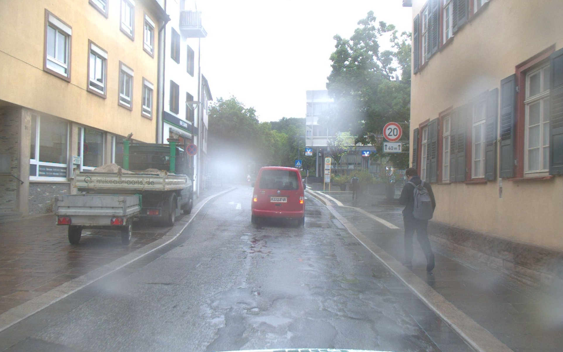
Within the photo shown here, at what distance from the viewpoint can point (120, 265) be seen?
9.05 metres

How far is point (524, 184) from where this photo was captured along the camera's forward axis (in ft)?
23.2

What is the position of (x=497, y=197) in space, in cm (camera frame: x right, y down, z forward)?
(368, 34, 804)

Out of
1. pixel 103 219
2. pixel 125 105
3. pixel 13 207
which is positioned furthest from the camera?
pixel 125 105

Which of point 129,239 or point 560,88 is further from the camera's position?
point 129,239

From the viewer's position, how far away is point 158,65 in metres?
27.3

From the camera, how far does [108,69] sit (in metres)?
20.5

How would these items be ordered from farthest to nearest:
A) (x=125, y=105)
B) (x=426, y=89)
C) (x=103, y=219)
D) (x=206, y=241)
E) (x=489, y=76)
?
1. (x=125, y=105)
2. (x=426, y=89)
3. (x=206, y=241)
4. (x=103, y=219)
5. (x=489, y=76)

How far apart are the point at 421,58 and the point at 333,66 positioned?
8.45m

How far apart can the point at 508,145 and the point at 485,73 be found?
1809mm

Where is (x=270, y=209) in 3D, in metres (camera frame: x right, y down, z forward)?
(-0.34, 0.97, 14.40)

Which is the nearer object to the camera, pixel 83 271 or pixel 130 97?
pixel 83 271

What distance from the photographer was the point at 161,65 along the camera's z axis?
90.0ft

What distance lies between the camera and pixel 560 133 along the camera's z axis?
603 cm

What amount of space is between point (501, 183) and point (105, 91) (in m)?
16.9

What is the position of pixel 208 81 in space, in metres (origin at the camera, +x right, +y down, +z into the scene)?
(-6.11, -7.50, 39.51)

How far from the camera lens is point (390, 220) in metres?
26.7

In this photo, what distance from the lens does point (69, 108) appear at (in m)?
17.2

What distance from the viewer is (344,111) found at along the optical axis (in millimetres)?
20868

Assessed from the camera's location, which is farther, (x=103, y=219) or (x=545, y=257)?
(x=103, y=219)

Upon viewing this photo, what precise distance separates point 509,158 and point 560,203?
1.47 metres

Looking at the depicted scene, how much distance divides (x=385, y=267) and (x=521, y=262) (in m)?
2.18

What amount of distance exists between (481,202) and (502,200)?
93cm
